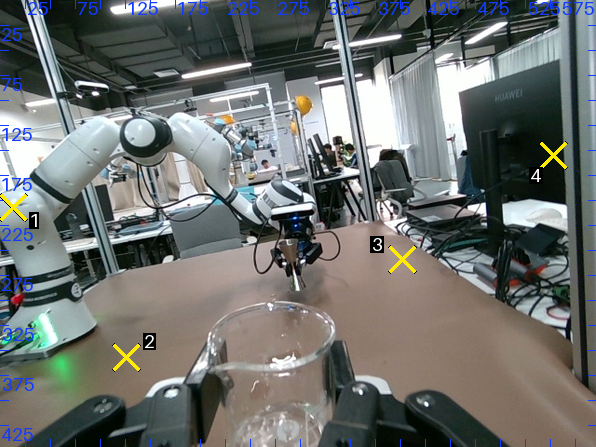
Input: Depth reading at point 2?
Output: 77.1 cm
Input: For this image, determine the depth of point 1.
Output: 76.6 cm
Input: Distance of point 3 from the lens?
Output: 104.9 cm
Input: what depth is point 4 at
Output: 80.5 cm
